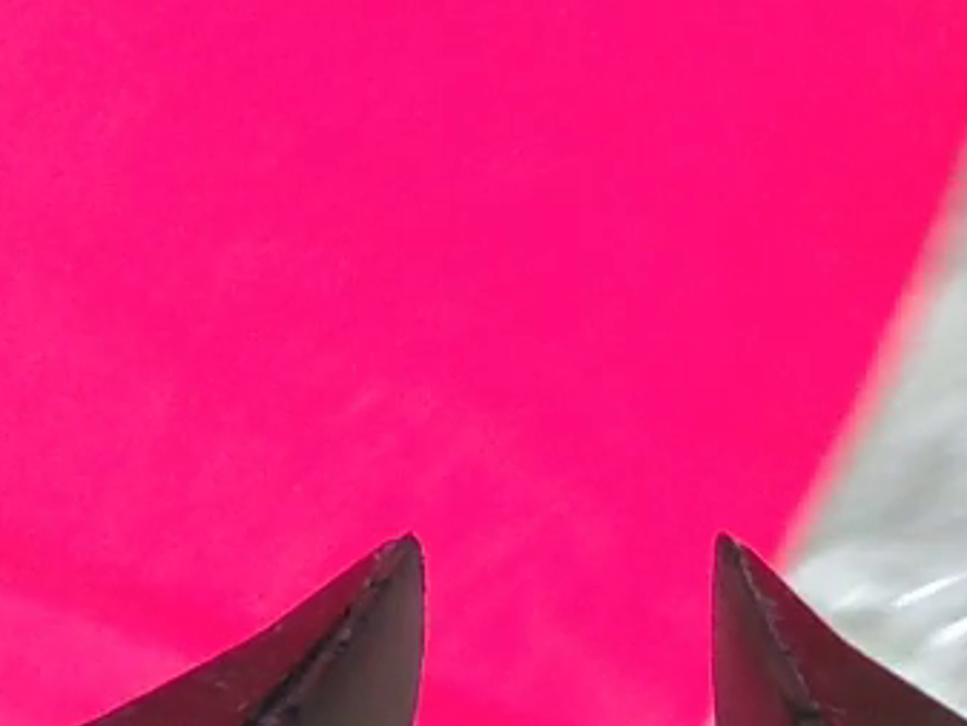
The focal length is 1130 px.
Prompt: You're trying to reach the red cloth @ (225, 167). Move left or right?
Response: left

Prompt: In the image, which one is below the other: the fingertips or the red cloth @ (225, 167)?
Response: the fingertips

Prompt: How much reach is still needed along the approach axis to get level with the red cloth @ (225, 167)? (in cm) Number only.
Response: 12.3

